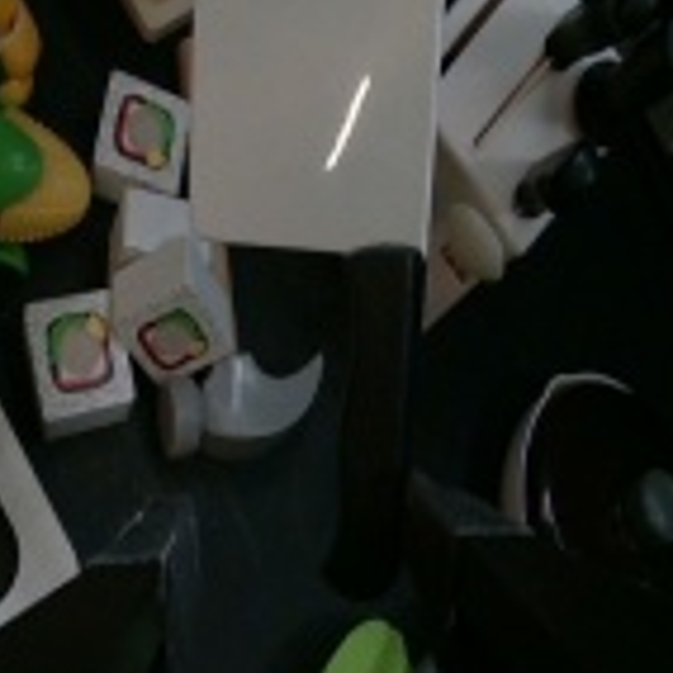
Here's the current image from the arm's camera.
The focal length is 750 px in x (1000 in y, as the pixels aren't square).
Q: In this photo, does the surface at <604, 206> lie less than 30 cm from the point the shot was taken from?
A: no
